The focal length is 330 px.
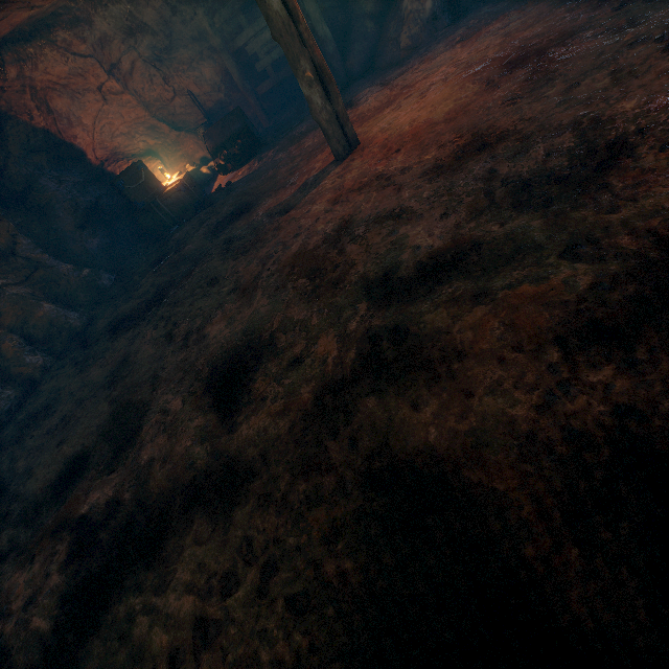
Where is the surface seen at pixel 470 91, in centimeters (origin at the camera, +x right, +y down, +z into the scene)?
(212, -377, 519)

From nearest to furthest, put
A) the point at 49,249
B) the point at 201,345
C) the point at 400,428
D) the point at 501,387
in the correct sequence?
the point at 501,387 < the point at 400,428 < the point at 201,345 < the point at 49,249

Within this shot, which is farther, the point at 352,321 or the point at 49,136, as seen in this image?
the point at 49,136

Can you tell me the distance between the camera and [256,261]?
5121 millimetres

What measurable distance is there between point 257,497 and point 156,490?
1.32 metres

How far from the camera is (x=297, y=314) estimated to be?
3.85m

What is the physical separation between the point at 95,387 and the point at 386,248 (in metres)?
5.17

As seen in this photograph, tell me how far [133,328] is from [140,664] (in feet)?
17.3

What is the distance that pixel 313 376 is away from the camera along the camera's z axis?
3125 mm

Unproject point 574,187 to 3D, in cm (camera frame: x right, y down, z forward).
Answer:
(216, -132, 301)

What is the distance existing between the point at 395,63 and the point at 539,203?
28.0 feet

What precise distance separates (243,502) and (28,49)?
12.9 m

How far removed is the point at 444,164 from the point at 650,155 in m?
2.13

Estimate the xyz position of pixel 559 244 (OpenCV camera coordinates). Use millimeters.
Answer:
(1789, -718, 2656)

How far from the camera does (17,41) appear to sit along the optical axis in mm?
8516

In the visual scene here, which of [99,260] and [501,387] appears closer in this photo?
[501,387]

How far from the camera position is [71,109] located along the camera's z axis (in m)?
10.6

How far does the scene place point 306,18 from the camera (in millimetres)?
9516

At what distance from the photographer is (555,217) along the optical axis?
2.87m

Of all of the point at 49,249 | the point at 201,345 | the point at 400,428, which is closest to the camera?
the point at 400,428

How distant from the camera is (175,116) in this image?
503 inches

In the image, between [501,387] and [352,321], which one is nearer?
[501,387]

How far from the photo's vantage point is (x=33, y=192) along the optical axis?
9633 mm
